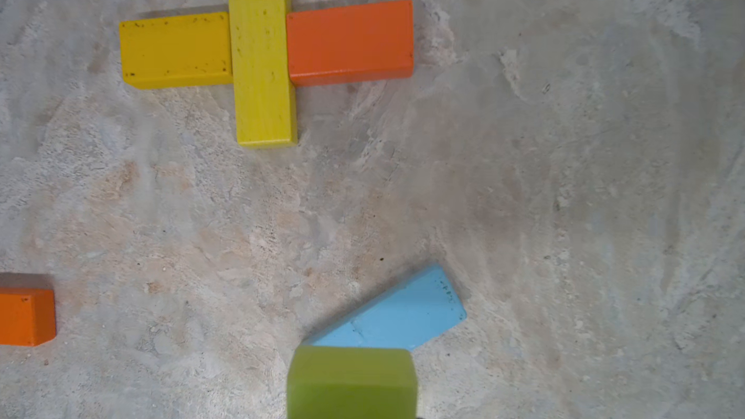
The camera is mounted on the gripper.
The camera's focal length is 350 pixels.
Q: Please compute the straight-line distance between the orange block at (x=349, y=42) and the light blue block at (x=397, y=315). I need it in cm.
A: About 12.8 cm.
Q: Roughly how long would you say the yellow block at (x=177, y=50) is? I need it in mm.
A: About 60 mm.
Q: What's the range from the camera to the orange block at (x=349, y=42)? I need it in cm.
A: About 17.1 cm.
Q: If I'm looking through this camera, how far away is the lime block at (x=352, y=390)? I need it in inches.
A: About 3.0 in.
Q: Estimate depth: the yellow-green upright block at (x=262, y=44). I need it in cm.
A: About 17.7 cm.
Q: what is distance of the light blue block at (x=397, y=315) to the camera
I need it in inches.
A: About 7.0 in.
